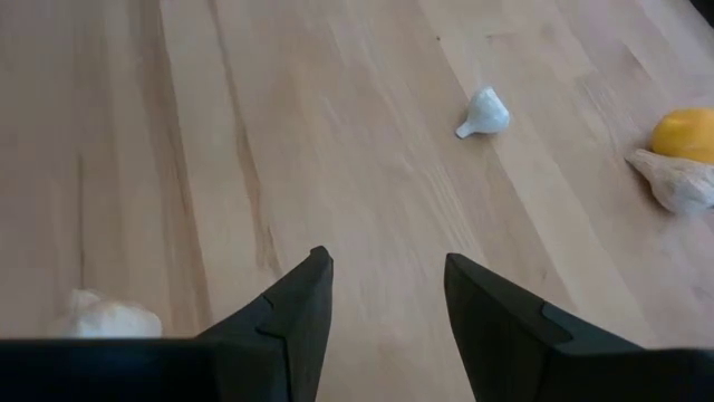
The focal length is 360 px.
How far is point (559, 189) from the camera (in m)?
0.285
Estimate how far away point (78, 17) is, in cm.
30.7
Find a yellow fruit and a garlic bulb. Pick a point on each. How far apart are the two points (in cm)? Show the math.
Yellow fruit: pixel (683, 135), depth ~ 27.5 cm
Garlic bulb: pixel (489, 116), depth ~ 27.8 cm
Offset across the image ~ 15.0 cm
Depth offset = 27.8 - 27.5 = 0.3 cm
Straight-line distance = sqrt(offset across the image**2 + depth offset**2) = sqrt(15.0**2 + 0.3**2) = 15.0 cm
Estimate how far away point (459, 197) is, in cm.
27.4
